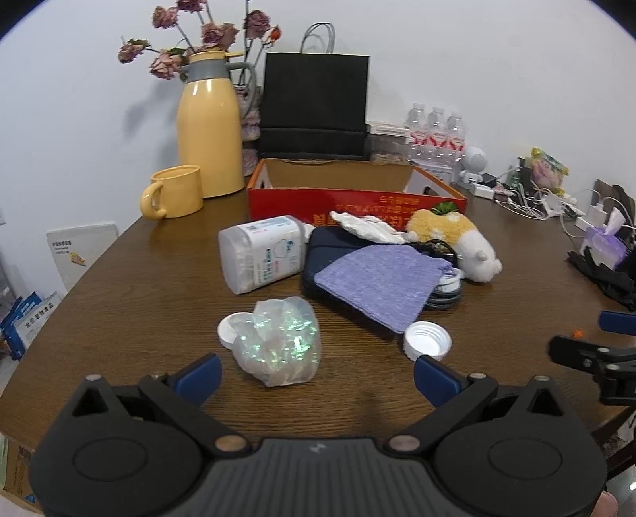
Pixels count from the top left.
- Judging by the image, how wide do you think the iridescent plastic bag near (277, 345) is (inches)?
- 2.3 inches
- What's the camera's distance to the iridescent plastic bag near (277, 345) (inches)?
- 7.3 inches
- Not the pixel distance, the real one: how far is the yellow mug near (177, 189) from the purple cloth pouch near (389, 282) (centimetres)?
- 39.0 centimetres
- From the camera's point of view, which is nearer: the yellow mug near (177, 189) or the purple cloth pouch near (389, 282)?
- the purple cloth pouch
